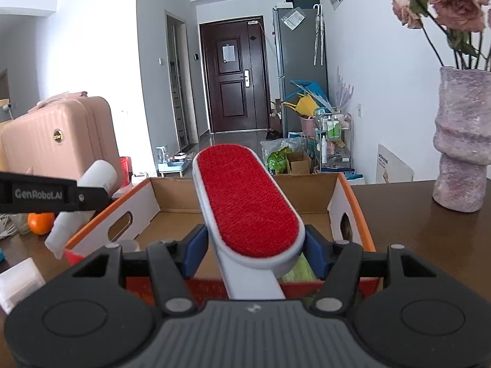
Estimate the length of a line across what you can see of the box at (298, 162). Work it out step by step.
True size ≈ 20.1 cm
Edge pixels: (287, 163), (310, 162)
Size in pixels = √((310 - 287)² + (163 - 162)²) = 23 px
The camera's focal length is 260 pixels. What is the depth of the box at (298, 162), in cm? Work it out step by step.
Depth = focal length · true size / size in pixels = 260 · 20.1 / 23 = 227.2 cm
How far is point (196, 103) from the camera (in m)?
4.106
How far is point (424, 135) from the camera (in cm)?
80.2
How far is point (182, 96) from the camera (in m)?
3.789
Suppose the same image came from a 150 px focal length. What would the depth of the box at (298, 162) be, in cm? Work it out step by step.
Depth = focal length · true size / size in pixels = 150 · 20.1 / 23 = 131.1 cm
